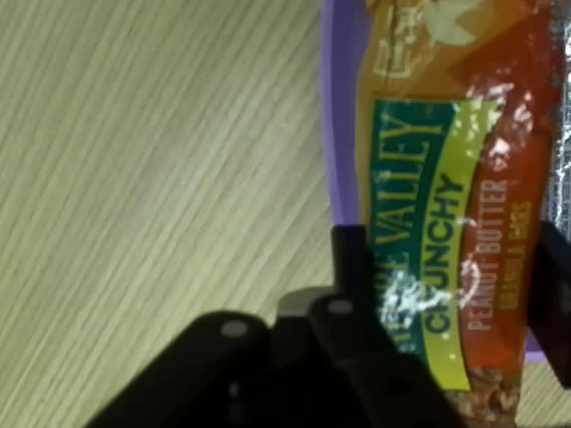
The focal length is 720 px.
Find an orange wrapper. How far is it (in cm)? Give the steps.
Pixel: (467, 0)
Opposite edges: (355, 147), (547, 178)
Apparent size = √((547 − 355)² + (178 − 147)²) = 194 px
Real size ≈ 3.9 cm
Depth = focal length × real size ÷ apparent size = 720 × 3.9 ÷ 194 = 14.5 cm
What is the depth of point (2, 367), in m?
0.28
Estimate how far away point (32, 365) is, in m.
0.28
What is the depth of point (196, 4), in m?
0.23
